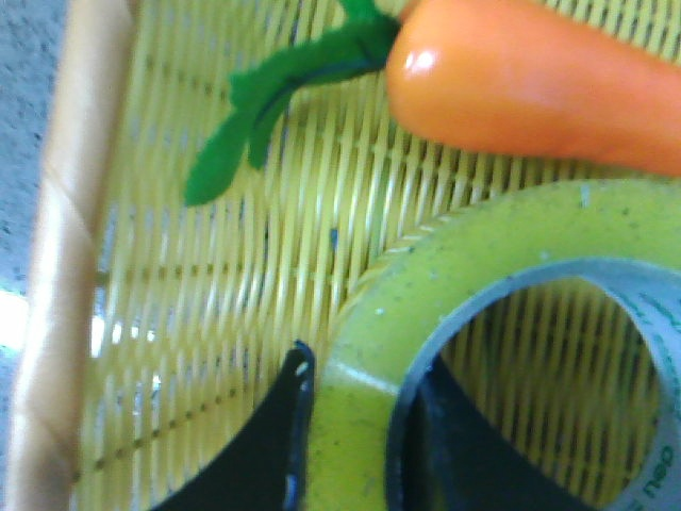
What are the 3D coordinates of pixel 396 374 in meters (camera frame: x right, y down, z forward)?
(0.009, 0.022, 0.087)

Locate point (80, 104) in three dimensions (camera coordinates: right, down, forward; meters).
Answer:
(-0.053, -0.028, 0.106)

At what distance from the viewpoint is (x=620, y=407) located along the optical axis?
17.9cm

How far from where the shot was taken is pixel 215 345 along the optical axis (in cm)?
15.1

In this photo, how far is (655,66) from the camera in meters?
0.15

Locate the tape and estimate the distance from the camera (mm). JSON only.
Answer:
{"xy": [458, 277], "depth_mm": 85}

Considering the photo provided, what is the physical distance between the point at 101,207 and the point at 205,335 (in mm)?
51

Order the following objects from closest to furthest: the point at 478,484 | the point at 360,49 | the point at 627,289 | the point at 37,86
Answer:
1. the point at 478,484
2. the point at 627,289
3. the point at 360,49
4. the point at 37,86

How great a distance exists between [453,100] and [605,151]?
0.05m

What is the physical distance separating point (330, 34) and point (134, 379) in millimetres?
106

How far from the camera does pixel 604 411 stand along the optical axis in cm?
17.9

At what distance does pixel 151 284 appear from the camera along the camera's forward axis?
12.8 centimetres

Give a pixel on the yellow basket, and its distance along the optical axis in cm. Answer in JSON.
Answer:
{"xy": [161, 320], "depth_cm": 13.3}

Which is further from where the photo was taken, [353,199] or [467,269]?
[353,199]

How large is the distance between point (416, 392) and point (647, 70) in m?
0.12

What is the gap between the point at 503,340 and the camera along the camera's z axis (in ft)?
0.58

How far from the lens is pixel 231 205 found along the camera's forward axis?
0.500ft

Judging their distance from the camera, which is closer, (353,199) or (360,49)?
(360,49)

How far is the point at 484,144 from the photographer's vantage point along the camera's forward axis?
0.16 metres

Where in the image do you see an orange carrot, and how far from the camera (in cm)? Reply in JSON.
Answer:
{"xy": [532, 86], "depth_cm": 14.2}
